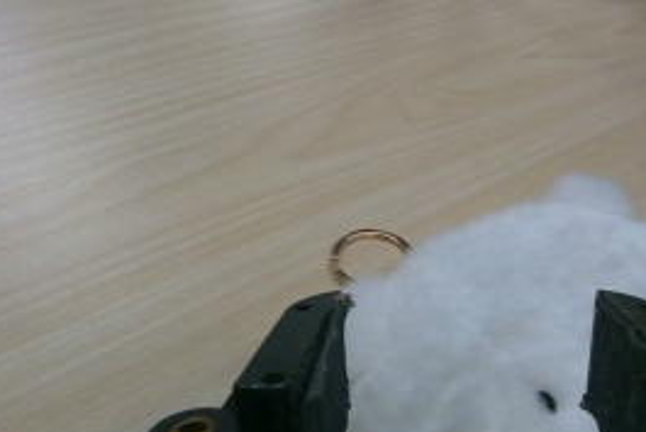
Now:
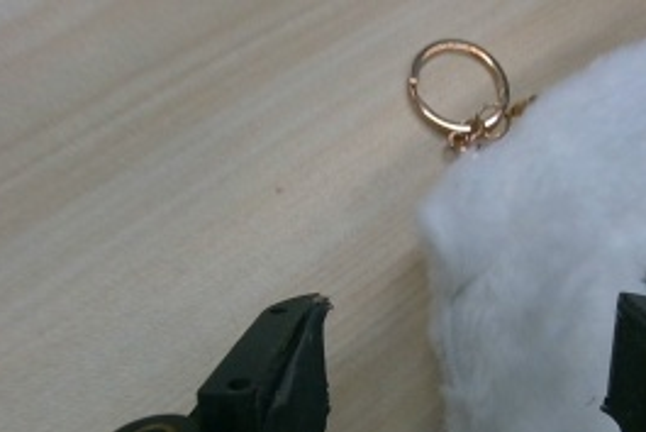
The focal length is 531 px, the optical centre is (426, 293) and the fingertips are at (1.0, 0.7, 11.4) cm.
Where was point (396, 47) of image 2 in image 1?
[324, 234]
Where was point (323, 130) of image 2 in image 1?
[250, 290]
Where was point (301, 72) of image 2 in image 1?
[241, 249]
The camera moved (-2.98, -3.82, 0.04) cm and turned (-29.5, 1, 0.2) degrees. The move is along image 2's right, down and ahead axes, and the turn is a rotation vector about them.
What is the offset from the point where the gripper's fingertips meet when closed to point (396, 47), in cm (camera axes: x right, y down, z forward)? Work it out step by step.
In image 1: (324, 234)
Lens distortion: small
With the camera's turn undone = (324, 234) rotated by (29.5, -1, -0.2) degrees = (289, -91)
Shift in y = -91 - 47 = -138 px
Pixels from centre = -91 - 293 = -384 px
Depth = (focal length * move down - pixels from centre * move ahead) / shift = (531 * (-3.82) - (-384) * 0.04) / (-138) = (-2028.42 - (-15.36)) / (-138) = -2013.06 / (-138) = 14.6 cm
Right of the camera = (x - centre x) * depth / focal length = (396 - 426) * 14.6 / 531 = -0.8 cm
Down from the camera = (y - centre y) * depth / focal length = (47 - 293) * 14.6 / 531 = -6.8 cm
Offset = (right, down, depth) - fingertips = (-0.8, -6.8, 14.6) - (1.0, 0.7, 11.4) = (-1.8, -7.5, 3.2) cm
Would the fingertips close on that exact spot? no
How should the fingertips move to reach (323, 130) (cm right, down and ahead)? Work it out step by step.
In image 1: (250, 290)
Lens distortion: small
With the camera's turn undone = (250, 290) rotated by (29.5, -1, -0.2) degrees = (211, -12)
Shift in y = -12 - 130 = -142 px
Pixels from centre = -12 - 293 = -305 px
Depth = (focal length * move down - pixels from centre * move ahead) / shift = (531 * (-3.82) - (-305) * 0.04) / (-142) = (-2028.42 - (-12.2)) / (-142) = -2016.22 / (-142) = 14.2 cm
Right of the camera = (x - centre x) * depth / focal length = (323 - 426) * 14.2 / 531 = -2.8 cm
Down from the camera = (y - centre y) * depth / focal length = (130 - 293) * 14.2 / 531 = -4.4 cm
Offset = (right, down, depth) - fingertips = (-2.8, -4.4, 14.2) - (1.0, 0.7, 11.4) = (-3.8, -5.1, 2.8) cm
Would the fingertips close on that exact spot? no
